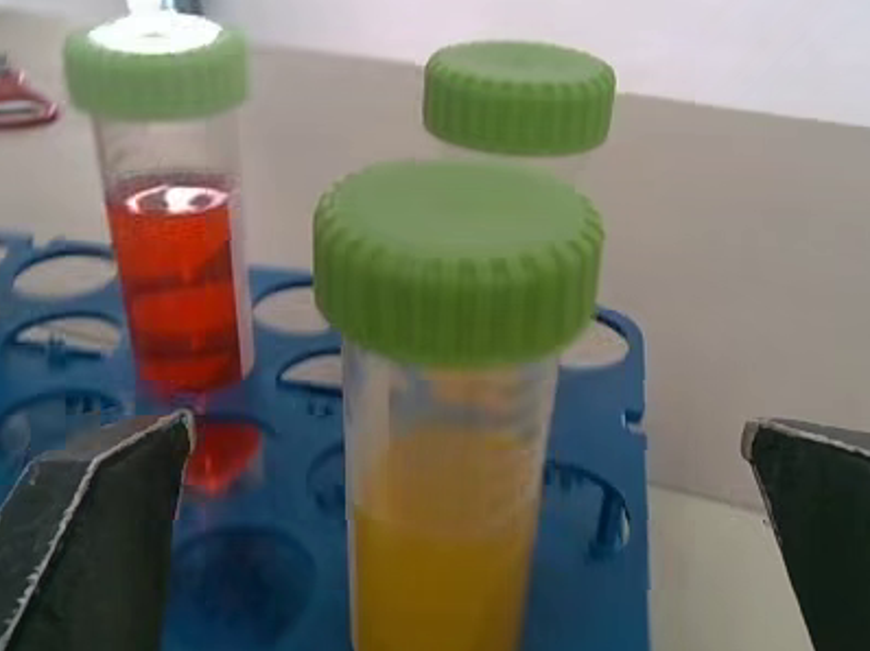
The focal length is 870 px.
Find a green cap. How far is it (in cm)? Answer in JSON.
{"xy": [451, 263], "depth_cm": 8.2}
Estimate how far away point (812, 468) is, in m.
0.09
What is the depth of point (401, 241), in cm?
8.5
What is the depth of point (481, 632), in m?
0.11
